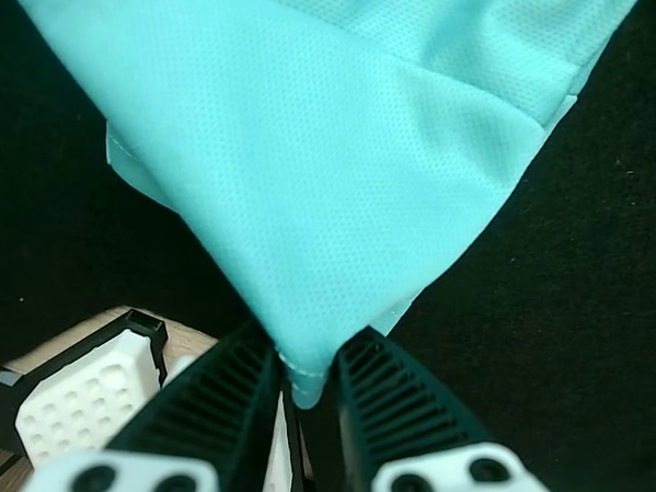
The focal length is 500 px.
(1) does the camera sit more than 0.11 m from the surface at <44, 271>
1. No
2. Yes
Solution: 2
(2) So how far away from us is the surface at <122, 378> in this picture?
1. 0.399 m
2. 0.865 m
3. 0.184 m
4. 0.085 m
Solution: 3
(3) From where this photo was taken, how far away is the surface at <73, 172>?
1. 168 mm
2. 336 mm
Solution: 1
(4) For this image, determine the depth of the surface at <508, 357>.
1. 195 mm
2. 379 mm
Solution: 1
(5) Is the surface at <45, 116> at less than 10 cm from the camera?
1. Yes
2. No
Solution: 2
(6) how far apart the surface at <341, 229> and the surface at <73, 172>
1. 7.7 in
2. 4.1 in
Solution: 2
